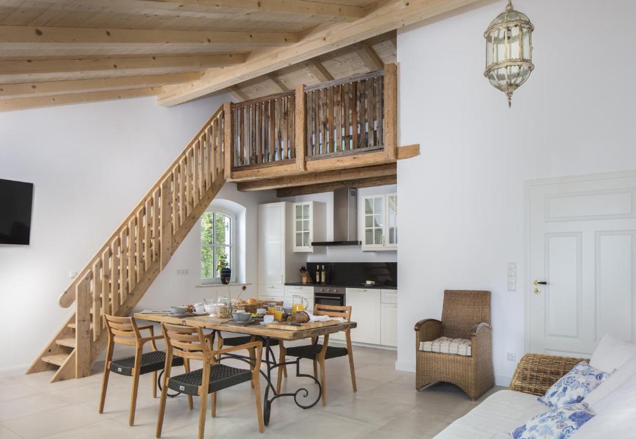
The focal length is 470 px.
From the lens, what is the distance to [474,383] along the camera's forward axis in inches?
189

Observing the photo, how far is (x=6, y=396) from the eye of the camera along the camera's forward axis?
501cm

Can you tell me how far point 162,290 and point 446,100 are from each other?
17.3 ft

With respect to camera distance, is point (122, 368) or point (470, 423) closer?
point (470, 423)

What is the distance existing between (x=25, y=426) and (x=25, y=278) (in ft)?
8.15

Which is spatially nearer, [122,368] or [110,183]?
[122,368]

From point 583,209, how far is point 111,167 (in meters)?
6.34

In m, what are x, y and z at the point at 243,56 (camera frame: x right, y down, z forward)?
(-1.08, -2.38, 6.91)

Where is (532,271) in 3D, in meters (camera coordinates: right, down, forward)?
(2.35, 0.57, 5.15)

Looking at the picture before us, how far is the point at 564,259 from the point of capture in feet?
16.3

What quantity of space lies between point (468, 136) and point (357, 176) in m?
2.02

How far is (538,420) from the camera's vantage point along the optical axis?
2.44 m

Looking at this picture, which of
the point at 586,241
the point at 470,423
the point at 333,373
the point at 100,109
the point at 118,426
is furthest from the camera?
the point at 100,109

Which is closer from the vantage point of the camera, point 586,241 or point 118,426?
point 118,426

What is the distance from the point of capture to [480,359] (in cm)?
493

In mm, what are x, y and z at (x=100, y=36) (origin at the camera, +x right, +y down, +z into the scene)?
(-2048, -1723, 4461)

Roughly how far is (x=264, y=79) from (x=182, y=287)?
4236 millimetres

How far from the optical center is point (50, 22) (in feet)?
13.4

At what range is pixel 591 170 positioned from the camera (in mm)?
4826

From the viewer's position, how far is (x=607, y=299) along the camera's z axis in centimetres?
470

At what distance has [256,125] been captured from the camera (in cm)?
766

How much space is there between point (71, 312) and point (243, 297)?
3.35 metres

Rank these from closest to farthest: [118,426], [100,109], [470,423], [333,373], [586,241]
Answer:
[470,423] → [118,426] → [586,241] → [333,373] → [100,109]
